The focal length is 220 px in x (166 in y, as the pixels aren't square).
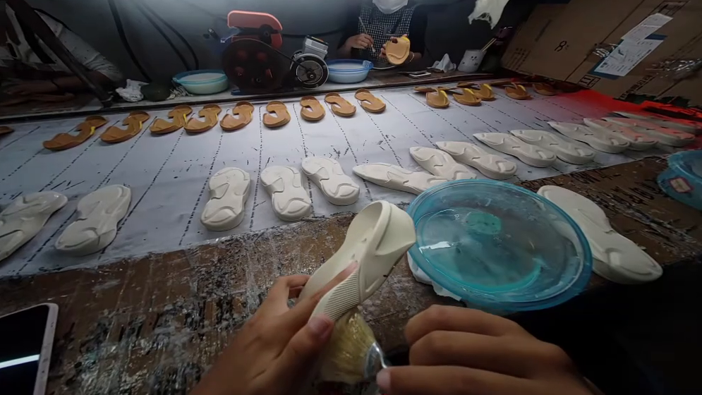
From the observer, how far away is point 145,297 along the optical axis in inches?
12.28

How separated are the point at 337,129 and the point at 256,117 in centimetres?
31.5

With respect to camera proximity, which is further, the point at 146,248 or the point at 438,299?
the point at 146,248

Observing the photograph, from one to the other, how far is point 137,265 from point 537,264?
0.61 metres

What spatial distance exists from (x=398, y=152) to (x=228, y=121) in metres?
0.60

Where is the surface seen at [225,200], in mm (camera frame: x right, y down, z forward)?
(-268, 8, 459)

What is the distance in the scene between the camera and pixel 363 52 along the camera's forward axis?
3.927ft

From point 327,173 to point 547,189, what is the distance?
0.48m

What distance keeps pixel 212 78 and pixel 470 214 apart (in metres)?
1.20

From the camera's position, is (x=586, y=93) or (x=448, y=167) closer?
(x=448, y=167)

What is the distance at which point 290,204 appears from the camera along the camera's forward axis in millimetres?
447

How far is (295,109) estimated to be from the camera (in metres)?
0.85

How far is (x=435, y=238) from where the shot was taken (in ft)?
1.29

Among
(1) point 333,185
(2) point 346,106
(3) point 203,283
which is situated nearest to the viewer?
(3) point 203,283

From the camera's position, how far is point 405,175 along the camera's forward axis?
21.14 inches

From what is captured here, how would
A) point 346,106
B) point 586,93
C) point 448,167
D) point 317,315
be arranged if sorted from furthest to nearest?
point 586,93, point 346,106, point 448,167, point 317,315

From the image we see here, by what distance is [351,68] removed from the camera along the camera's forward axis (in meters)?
1.05

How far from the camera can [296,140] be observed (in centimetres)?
68.6

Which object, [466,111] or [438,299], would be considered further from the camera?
[466,111]

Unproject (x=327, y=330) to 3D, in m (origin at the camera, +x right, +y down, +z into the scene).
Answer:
(-0.014, 0.103, 0.136)

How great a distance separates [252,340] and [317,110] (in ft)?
2.98

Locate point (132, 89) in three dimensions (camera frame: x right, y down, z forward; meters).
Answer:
(-0.855, -0.561, 0.799)

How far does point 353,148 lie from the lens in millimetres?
663
